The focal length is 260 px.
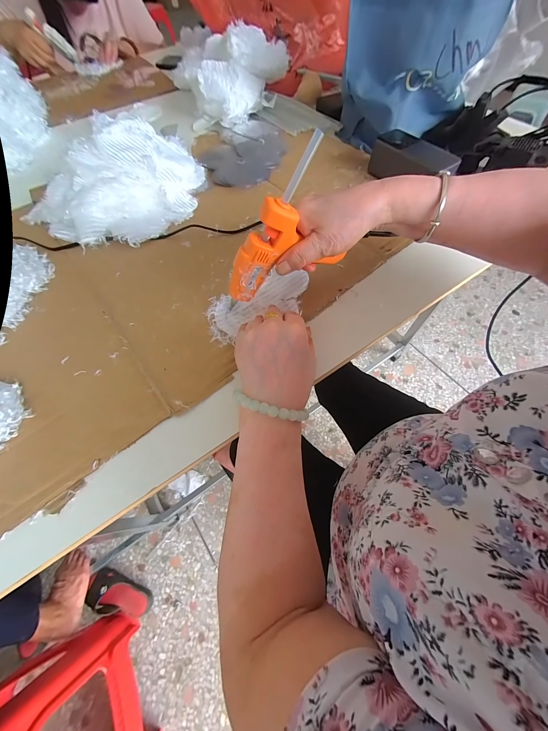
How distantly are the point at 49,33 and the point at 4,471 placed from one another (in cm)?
124.9

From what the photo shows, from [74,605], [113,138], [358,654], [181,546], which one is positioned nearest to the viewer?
[358,654]

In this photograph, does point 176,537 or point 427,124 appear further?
point 176,537

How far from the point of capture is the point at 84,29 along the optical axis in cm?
88.6

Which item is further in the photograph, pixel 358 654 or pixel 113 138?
pixel 113 138

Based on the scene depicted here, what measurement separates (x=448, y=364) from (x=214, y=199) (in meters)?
1.18

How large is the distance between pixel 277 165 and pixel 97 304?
16.16 inches

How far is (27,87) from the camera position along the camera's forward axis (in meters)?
0.59

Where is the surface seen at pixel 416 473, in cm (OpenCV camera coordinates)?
(10.9, 8.3, 19.8)

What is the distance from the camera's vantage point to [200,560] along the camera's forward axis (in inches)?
35.13

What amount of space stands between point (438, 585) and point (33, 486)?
0.33 metres

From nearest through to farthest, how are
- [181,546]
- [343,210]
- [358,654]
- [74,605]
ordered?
[358,654]
[343,210]
[74,605]
[181,546]

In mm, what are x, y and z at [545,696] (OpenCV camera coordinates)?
(92, 112, 87)

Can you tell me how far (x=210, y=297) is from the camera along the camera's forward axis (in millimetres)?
344

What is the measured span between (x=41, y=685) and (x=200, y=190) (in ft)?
3.65

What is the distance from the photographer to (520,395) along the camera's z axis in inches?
7.58

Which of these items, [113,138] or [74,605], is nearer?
[113,138]

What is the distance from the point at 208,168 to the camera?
0.48 meters

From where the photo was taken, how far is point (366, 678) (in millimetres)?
131

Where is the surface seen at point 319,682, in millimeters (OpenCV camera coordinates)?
(24, 167, 136)

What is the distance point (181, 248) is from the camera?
39.3 cm

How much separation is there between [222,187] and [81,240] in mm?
246

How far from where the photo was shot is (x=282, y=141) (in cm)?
53.1
